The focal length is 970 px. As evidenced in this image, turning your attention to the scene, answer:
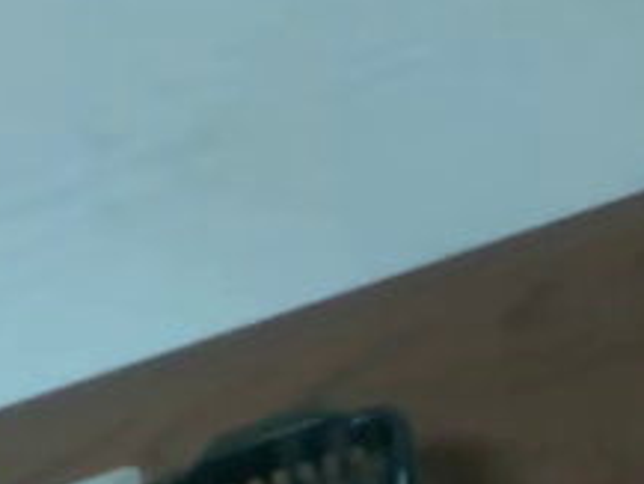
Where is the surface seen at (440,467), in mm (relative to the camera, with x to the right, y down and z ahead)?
(62, 115, 494)

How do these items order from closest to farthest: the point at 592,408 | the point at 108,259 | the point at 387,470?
the point at 387,470
the point at 592,408
the point at 108,259

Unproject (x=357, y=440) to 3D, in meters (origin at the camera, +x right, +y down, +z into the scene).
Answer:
(0.017, 0.084, 0.416)

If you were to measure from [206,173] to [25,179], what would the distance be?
0.381 feet

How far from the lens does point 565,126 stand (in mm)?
611

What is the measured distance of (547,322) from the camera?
55.6 cm

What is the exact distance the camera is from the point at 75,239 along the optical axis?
666mm

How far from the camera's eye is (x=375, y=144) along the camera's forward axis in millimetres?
623

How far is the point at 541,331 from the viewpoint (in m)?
0.550

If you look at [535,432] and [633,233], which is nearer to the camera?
[535,432]

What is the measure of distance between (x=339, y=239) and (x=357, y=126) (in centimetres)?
8.4

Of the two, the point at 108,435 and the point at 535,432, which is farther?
the point at 108,435

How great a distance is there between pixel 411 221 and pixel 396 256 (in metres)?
0.029

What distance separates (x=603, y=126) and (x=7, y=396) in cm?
46.7

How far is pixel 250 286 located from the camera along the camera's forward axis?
68.0 cm

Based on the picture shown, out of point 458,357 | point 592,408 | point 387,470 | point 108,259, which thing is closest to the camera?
point 387,470

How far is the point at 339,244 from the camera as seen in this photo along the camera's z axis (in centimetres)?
66.1

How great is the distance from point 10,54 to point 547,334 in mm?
363

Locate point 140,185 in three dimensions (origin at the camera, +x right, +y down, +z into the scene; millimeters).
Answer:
(-115, -37, 643)

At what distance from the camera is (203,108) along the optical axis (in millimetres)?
615

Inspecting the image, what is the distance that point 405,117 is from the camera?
613 mm

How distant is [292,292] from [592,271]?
0.693 feet

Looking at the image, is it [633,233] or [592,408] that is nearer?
[592,408]
